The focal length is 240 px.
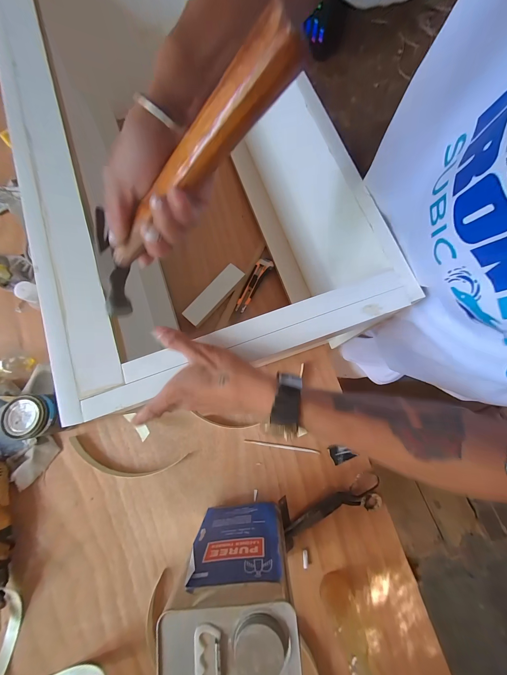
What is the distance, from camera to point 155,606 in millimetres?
458

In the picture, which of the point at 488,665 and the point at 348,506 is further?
the point at 488,665

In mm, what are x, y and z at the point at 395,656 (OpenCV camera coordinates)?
(261, 585, 440)

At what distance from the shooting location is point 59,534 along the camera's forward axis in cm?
49.7

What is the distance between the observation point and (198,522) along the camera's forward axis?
1.608 ft

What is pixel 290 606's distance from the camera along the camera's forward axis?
27.4 centimetres

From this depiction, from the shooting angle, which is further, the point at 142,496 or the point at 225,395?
the point at 142,496

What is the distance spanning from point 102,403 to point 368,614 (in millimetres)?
631

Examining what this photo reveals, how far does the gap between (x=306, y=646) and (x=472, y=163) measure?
0.762 meters

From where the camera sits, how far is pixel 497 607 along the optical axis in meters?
1.033

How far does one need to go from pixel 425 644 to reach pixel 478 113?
816 millimetres

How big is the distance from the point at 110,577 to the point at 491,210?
784 mm

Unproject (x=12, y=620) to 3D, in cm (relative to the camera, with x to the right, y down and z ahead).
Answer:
(-46.0, 54.1, 46.4)

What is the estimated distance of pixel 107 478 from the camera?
1.725 ft

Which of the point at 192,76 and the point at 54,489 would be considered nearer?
the point at 192,76

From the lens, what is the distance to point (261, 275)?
1.956 ft

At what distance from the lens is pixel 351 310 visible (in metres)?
0.269

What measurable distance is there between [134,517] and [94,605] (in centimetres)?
16.2

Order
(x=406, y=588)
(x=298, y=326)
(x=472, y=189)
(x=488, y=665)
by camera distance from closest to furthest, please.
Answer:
1. (x=472, y=189)
2. (x=298, y=326)
3. (x=406, y=588)
4. (x=488, y=665)

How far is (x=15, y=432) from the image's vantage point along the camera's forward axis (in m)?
0.446

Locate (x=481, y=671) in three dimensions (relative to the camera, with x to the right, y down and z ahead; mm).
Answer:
(921, 1351, 968)

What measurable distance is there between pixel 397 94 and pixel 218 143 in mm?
2131

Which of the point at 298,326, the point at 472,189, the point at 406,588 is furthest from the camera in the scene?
the point at 406,588
